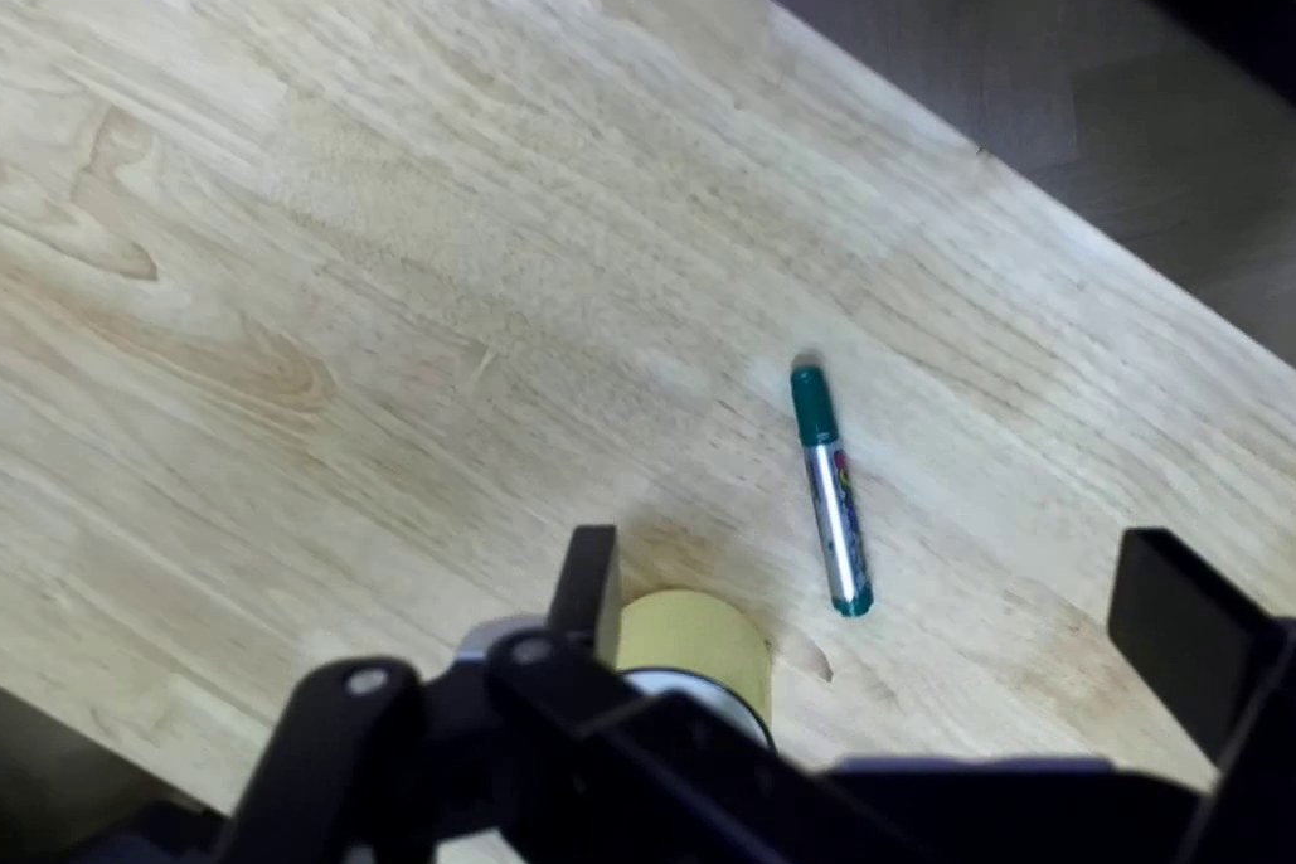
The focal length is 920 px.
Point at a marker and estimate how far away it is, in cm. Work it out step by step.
Position in the image: (836, 489)
Edges: (804, 355), (856, 616)
Span in pixels = √((856 − 804)² + (616 − 355)²) = 266 px
Physical span ≈ 12.1 cm
Distance = focal length × physical span / span in pixels = 920 × 12.1 / 266 = 41.8 cm
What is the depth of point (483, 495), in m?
0.45
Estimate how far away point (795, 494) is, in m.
0.43
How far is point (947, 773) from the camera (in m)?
0.10
